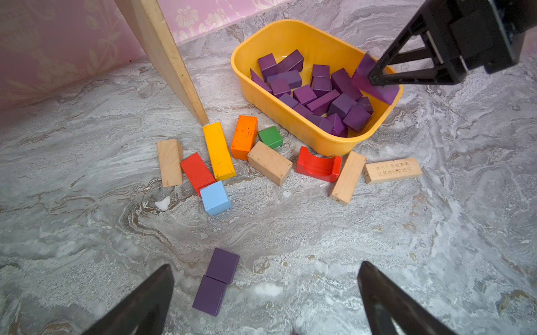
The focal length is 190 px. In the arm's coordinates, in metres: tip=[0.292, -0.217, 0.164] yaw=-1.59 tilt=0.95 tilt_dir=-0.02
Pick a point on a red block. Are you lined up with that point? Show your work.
Red block: at (194, 168)
Where the gripper would land if it went straight down: (267, 269)
Gap right in the image ≈ -0.104 m
Gap up in the image ≈ 0.124 m
Image right, in the arm's axes = (cos(yaw), sin(yaw)) = (cos(-1.59), sin(-1.59)) = (-0.019, -1.000)
Image up, in the arm's axes = (-sin(yaw), cos(yaw)) = (1.000, -0.019)
Move = gap right × image right + gap up × image up = -0.104 × (-0.019, -1.000) + 0.124 × (1.000, -0.019) = (0.126, 0.102) m
Goal = tip + move = (0.292, -0.217) + (0.126, 0.102) = (0.418, -0.115) m
Length of the move = √(0.126² + 0.102²) = 0.162 m
Lined up (within 0.02 m)? 0.162 ≥ 0.02, so no
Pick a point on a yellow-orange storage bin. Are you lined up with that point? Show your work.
Yellow-orange storage bin: at (284, 36)
Where the gripper would land if it went straight down: (267, 269)
Gap right in the image ≈ 0.035 m
Gap up in the image ≈ 0.363 m
Image right, in the arm's axes = (cos(yaw), sin(yaw)) = (cos(-1.59), sin(-1.59)) = (-0.019, -1.000)
Image up, in the arm's axes = (-sin(yaw), cos(yaw)) = (1.000, -0.019)
Move = gap right × image right + gap up × image up = 0.035 × (-0.019, -1.000) + 0.363 × (1.000, -0.019) = (0.362, -0.042) m
Goal = tip + move = (0.292, -0.217) + (0.362, -0.042) = (0.654, -0.259) m
Length of the move = √(0.362² + (-0.042)²) = 0.364 m
Lined up (within 0.02 m)? 0.364 ≥ 0.02, so no
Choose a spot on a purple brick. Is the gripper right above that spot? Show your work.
Purple brick: at (209, 296)
Where the gripper would land if it went straight down: (267, 269)
Gap right in the image ≈ -0.064 m
Gap up in the image ≈ -0.024 m
Image right, in the arm's axes = (cos(yaw), sin(yaw)) = (cos(-1.59), sin(-1.59)) = (-0.019, -1.000)
Image up, in the arm's axes = (-sin(yaw), cos(yaw)) = (1.000, -0.019)
Move = gap right × image right + gap up × image up = -0.064 × (-0.019, -1.000) + (-0.024) × (1.000, -0.019) = (-0.023, 0.064) m
Goal = tip + move = (0.292, -0.217) + (-0.023, 0.064) = (0.269, -0.153) m
Length of the move = √((-0.023)² + 0.064²) = 0.068 m
Lined up (within 0.02 m)? 0.068 ≥ 0.02, so no
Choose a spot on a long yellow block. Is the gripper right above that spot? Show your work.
Long yellow block: at (217, 147)
Where the gripper would land if it went straight down: (267, 269)
Gap right in the image ≈ -0.075 m
Gap up in the image ≈ 0.157 m
Image right, in the arm's axes = (cos(yaw), sin(yaw)) = (cos(-1.59), sin(-1.59)) = (-0.019, -1.000)
Image up, in the arm's axes = (-sin(yaw), cos(yaw)) = (1.000, -0.019)
Move = gap right × image right + gap up × image up = -0.075 × (-0.019, -1.000) + 0.157 × (1.000, -0.019) = (0.158, 0.072) m
Goal = tip + move = (0.292, -0.217) + (0.158, 0.072) = (0.450, -0.145) m
Length of the move = √(0.158² + 0.072²) = 0.174 m
Lined up (within 0.02 m)? 0.174 ≥ 0.02, so no
